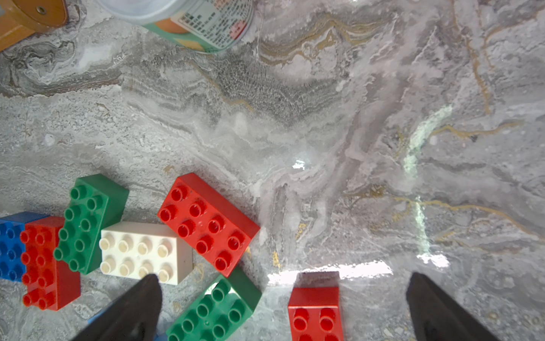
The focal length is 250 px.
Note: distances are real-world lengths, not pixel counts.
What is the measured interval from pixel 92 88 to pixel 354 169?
0.213 meters

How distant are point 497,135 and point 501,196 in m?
0.033

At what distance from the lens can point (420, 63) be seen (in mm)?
144

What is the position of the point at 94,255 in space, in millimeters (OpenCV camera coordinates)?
(-135, 59, 207)

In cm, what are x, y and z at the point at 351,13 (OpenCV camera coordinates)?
(4.9, -9.2, 14.9)

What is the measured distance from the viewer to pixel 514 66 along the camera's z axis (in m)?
0.132

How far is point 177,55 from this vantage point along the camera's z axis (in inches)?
7.26

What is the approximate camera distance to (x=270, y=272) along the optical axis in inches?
7.41

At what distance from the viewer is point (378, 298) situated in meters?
0.170

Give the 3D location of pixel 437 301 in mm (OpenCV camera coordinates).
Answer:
(51, 37, 80)

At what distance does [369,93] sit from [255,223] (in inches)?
4.38

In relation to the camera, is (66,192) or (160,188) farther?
(66,192)

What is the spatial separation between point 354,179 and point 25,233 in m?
0.254

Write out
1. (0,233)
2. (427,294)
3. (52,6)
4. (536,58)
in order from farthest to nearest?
(0,233) → (52,6) → (536,58) → (427,294)

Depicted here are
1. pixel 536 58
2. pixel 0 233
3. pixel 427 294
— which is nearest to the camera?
pixel 427 294

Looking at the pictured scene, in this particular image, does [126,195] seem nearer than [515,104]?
No

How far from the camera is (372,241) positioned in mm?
166

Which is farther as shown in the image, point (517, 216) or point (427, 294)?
point (517, 216)

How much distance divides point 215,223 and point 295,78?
10.3 cm

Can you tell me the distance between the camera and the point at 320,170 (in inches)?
6.64

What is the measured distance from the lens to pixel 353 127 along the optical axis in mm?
159

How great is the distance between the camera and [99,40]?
7.89 inches

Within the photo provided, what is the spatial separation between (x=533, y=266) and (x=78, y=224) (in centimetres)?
30.1
